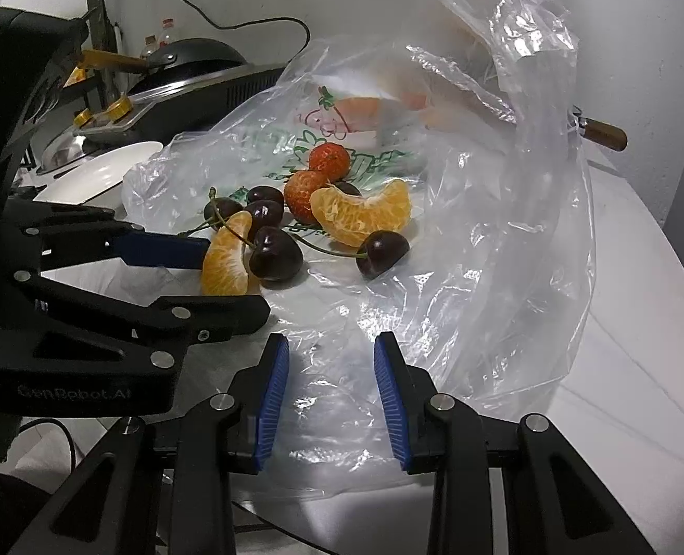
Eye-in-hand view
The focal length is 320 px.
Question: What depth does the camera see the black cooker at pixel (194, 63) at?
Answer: About 47.3 centimetres.

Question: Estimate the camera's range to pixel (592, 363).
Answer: Looks like 11.7 centimetres.

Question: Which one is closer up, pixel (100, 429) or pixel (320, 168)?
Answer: Pixel (100, 429).

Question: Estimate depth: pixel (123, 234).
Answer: Close to 13.0 centimetres.

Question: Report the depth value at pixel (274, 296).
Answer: That's 16.0 centimetres.

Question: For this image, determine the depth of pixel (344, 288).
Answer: About 16.2 centimetres from the camera.

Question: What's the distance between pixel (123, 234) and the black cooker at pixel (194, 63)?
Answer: It comes to 55.3 centimetres.

